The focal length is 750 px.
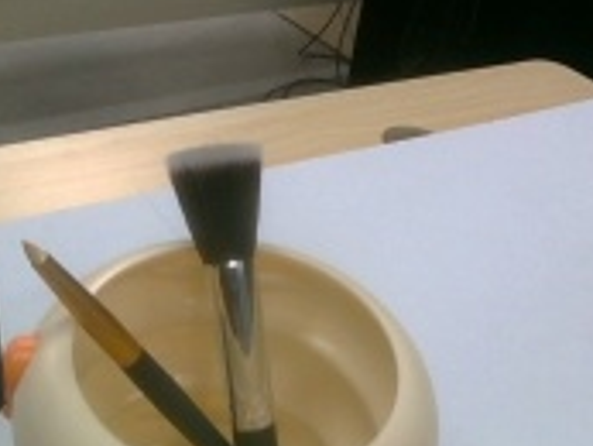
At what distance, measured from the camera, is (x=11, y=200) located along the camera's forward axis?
398 millimetres

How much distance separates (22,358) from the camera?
0.17m

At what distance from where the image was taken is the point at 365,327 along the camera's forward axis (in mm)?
199

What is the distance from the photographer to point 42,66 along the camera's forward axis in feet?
5.52

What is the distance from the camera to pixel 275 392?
24.4cm

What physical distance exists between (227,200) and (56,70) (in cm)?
164.5

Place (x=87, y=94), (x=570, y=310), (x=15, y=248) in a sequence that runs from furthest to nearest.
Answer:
1. (x=87, y=94)
2. (x=570, y=310)
3. (x=15, y=248)

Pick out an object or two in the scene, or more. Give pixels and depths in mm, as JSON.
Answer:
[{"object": "brush", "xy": [224, 252], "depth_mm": 194}]

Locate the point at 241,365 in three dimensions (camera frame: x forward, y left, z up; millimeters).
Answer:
(204, 15, -39)

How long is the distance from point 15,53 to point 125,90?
0.27 metres

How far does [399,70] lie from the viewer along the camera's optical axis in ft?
5.18

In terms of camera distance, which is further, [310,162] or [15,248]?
[310,162]

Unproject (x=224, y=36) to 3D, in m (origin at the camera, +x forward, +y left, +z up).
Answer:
(1.998, 0.195, 0.505)

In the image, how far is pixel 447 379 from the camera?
319 millimetres

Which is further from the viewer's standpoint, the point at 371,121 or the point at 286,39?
the point at 286,39

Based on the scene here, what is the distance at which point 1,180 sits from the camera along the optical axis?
41.2cm

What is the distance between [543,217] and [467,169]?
5.7 centimetres

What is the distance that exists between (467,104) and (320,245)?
0.27m
